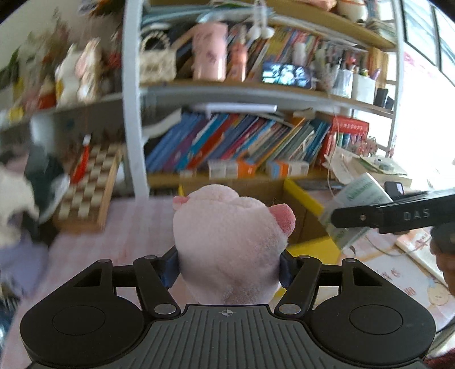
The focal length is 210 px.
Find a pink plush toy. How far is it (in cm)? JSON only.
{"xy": [231, 240], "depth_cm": 10.9}
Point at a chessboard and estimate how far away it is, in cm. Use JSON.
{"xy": [81, 212], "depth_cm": 41.5}
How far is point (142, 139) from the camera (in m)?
0.556
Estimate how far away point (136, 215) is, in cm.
51.3
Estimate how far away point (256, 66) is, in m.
0.554
